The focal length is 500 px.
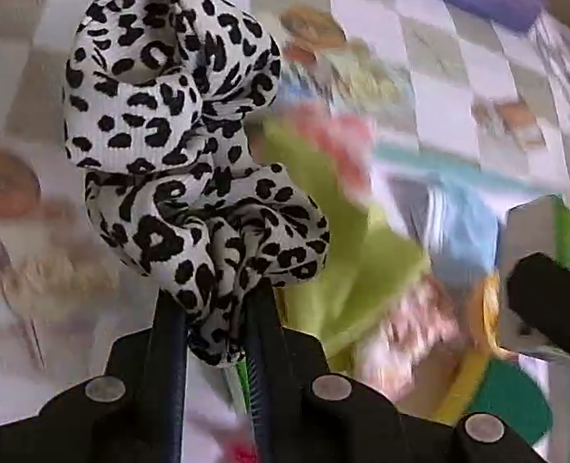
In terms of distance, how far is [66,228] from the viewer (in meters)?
0.232

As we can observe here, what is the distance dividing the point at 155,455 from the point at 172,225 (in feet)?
0.169

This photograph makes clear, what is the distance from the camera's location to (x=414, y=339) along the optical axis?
0.253 meters

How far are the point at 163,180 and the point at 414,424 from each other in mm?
69

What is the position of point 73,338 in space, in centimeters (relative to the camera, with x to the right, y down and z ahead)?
(-9.8, 5.3, 21.9)

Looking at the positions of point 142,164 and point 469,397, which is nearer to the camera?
point 142,164

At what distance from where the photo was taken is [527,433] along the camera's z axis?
254mm

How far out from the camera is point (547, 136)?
433 mm

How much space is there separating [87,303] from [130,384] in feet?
0.528

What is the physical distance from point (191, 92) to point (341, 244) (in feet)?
0.470

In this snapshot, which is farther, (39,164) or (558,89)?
(558,89)

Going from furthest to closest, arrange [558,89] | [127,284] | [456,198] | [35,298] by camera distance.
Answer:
[558,89] > [456,198] > [127,284] > [35,298]

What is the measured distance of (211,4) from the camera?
104 millimetres

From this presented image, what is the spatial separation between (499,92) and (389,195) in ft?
0.616

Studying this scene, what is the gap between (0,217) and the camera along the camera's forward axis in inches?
8.60

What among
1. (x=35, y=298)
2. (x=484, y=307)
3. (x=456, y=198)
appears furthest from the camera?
(x=456, y=198)

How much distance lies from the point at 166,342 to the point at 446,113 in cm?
33.9

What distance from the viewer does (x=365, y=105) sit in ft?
1.116

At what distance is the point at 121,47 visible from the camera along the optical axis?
10.2 centimetres

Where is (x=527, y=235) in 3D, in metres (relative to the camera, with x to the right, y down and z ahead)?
(0.076, 0.003, 0.144)

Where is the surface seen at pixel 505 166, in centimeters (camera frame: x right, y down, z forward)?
(18.7, -4.9, 39.0)

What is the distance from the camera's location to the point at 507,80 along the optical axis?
1.402 ft

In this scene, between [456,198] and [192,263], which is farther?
[456,198]
